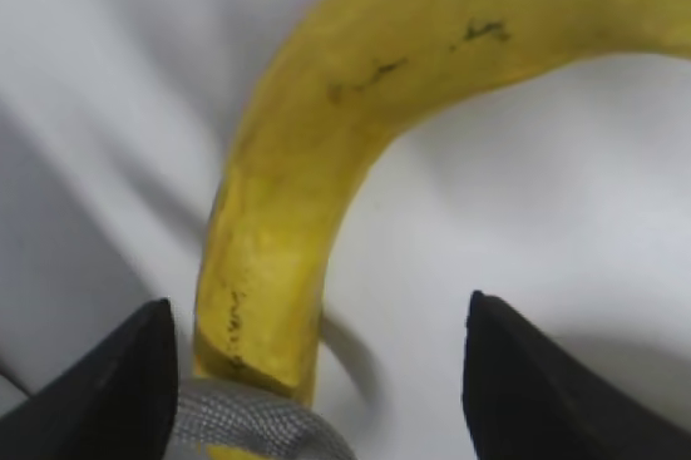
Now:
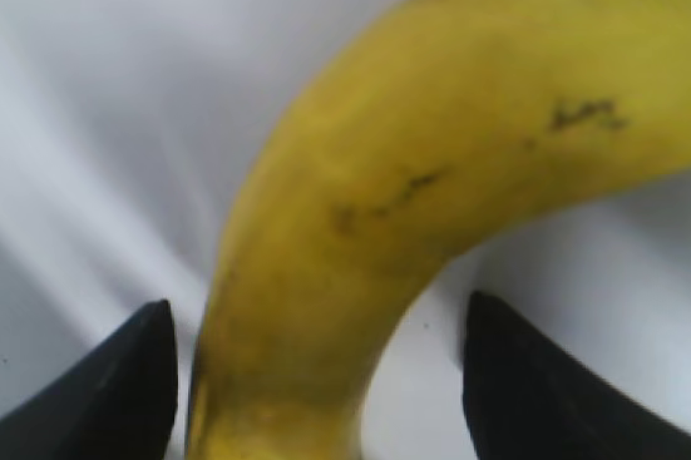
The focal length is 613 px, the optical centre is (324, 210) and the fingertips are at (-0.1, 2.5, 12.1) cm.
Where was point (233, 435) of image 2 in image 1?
[241, 254]
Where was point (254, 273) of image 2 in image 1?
[267, 133]
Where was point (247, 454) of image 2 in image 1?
[249, 269]
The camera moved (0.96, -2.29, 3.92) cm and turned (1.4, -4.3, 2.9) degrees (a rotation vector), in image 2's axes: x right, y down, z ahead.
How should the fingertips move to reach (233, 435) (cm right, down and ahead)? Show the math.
Match in image 1: (241, 254)
Lens distortion: small
With the camera's turn undone = (241, 254) rotated by (-1.4, 4.3, -2.9) degrees = (290, 272)
Parallax in y = 272 - 435 = -163 px
Pixels from centre = 272 - 210 = 62 px
Depth = (focal length · move down - pixels from centre · move ahead) / parallax = (613 · (-2.29) - 62 · 3.92) / (-163) = (-1403.77 - 243.04) / (-163) = -1646.81 / (-163) = 10.1 cm
Right of the camera = (x - centre x) · depth / focal length = (233 - 324) · 10.1 / 613 = -1.5 cm
Down from the camera = (y - centre y) · depth / focal length = (435 - 210) · 10.1 / 613 = 3.7 cm
From the fingertips = (right, down, depth) - fingertips = (-1.5, 3.7, 10.1) - (-0.1, 2.5, 12.1) = (-1.4, 1.2, -2.0) cm
Between the fingers? yes
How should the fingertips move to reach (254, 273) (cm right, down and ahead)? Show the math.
Match in image 1: (267, 133)
Lens distortion: small
With the camera's turn undone = (267, 133) rotated by (-1.4, 4.3, -2.9) degrees = (310, 150)
Parallax in y = 150 - 273 = -123 px
Pixels from centre = 150 - 210 = -60 px
Depth = (focal length · move down - pixels from centre · move ahead) / parallax = (613 · (-2.29) - (-60) · 3.92) / (-123) = (-1403.77 - (-235.2)) / (-123) = -1168.57 / (-123) = 9.5 cm
Right of the camera = (x - centre x) · depth / focal length = (254 - 324) · 9.5 / 613 = -1.1 cm
Down from the camera = (y - centre y) · depth / focal length = (273 - 210) · 9.5 / 613 = 1.0 cm
From the fingertips = (right, down, depth) - fingertips = (-1.1, 1.0, 9.5) - (-0.1, 2.5, 12.1) = (-1.0, -1.5, -2.6) cm
Between the fingers? no
